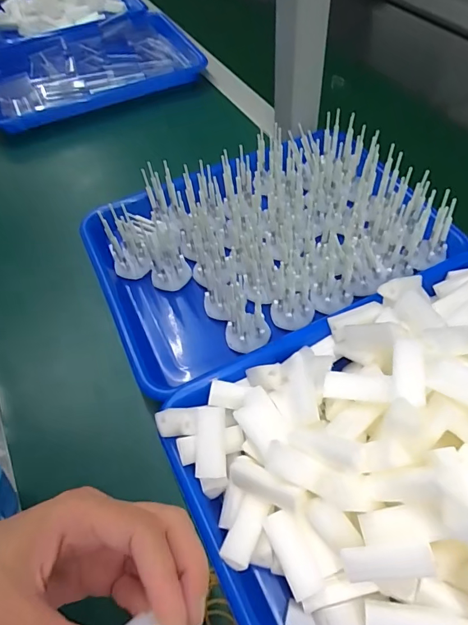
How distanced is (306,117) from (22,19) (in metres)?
0.666

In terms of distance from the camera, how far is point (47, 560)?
0.643 ft

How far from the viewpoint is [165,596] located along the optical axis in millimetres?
173

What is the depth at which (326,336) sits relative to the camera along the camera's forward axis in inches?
13.58

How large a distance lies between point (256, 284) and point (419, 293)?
0.147 m

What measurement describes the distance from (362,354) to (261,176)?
0.265 meters

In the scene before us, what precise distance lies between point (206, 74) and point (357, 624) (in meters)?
0.706

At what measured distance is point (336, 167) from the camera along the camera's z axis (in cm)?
45.9

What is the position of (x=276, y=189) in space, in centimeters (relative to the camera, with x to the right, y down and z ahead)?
(4.7, -13.4, 45.9)

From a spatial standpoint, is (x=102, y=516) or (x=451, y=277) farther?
(x=451, y=277)

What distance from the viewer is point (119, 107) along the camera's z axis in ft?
2.105

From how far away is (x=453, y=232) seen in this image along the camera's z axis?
39.1 cm

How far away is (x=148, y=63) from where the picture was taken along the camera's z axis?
0.698m

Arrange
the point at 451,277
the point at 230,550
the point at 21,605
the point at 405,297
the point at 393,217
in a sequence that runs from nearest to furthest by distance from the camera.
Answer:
the point at 21,605 < the point at 230,550 < the point at 405,297 < the point at 451,277 < the point at 393,217

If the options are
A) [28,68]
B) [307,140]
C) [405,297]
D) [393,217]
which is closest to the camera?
[405,297]

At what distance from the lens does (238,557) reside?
23.7 cm

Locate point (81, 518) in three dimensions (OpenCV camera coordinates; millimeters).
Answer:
(-73, 99, 199)

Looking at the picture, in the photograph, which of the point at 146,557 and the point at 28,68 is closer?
the point at 146,557

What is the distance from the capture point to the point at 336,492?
0.232 metres

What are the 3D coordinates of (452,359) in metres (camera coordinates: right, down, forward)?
(0.132, 0.028, 0.250)

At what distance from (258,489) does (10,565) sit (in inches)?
5.20

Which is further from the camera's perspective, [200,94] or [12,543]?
[200,94]

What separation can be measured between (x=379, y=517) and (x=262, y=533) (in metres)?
0.069
